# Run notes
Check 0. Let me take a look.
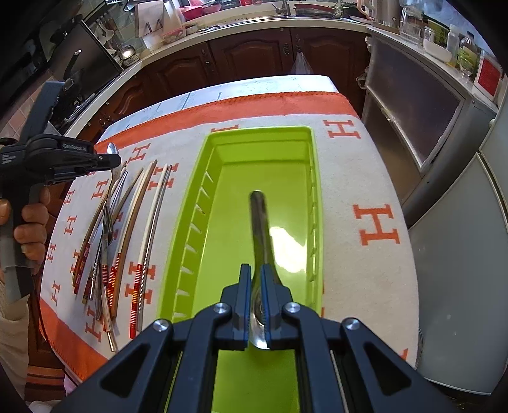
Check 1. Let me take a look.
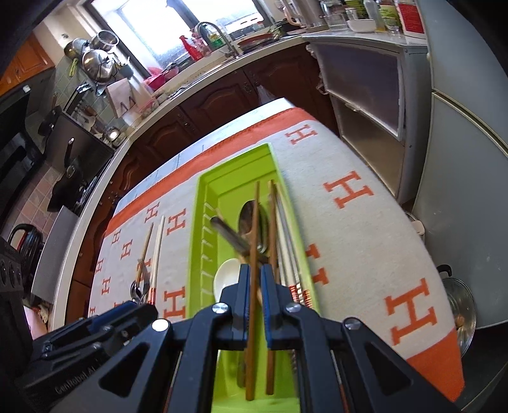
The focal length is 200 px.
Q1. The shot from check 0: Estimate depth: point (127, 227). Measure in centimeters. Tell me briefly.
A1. Point (127, 227) is at a depth of 22.6 cm.

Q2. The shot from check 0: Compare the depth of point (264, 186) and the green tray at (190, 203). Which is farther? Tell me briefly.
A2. Looking at point (264, 186) and the green tray at (190, 203), the one further back is point (264, 186).

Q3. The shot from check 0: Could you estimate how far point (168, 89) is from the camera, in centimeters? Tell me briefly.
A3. Point (168, 89) is at a depth of 78.0 cm.

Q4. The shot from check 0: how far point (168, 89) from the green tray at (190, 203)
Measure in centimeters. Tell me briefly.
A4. Point (168, 89) and the green tray at (190, 203) sit about 98.7 cm from each other.

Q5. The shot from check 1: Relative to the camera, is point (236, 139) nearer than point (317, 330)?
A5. no

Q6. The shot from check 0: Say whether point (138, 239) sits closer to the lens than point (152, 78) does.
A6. yes

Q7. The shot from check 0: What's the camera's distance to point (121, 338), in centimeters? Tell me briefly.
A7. Point (121, 338) sits 15.8 cm from the camera.

